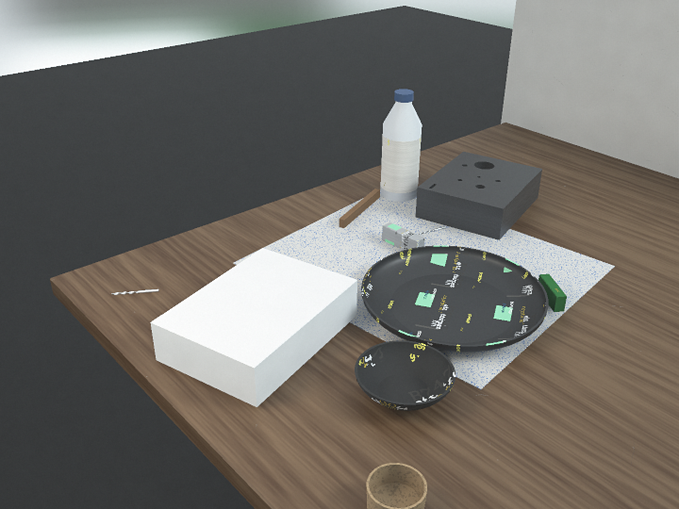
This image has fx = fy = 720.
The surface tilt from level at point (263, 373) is 90 deg.
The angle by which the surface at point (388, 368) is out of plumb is 51 deg.
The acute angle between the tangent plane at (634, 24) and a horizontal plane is 90 deg.
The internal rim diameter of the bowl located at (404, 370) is 102mm.
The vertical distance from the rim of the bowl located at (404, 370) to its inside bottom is 27mm.
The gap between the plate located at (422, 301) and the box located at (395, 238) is 17mm.
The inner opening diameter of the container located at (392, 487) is 49mm.
